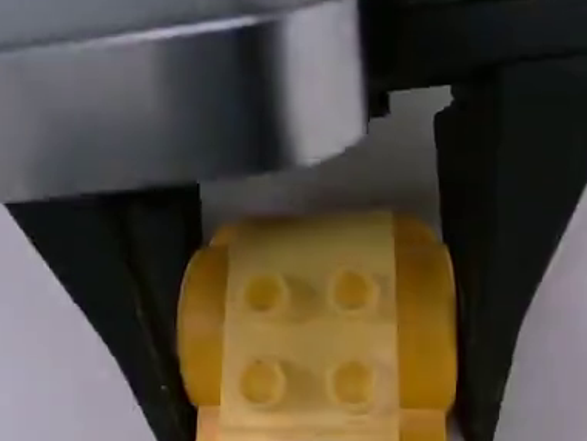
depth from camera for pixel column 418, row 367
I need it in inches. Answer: 4.1 in
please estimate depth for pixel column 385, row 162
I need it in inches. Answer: 6.4 in
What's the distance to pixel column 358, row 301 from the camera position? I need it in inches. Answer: 4.2 in
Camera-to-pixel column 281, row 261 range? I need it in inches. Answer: 4.4 in
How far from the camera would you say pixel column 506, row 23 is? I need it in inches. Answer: 3.4 in
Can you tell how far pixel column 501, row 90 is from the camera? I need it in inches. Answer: 3.5 in
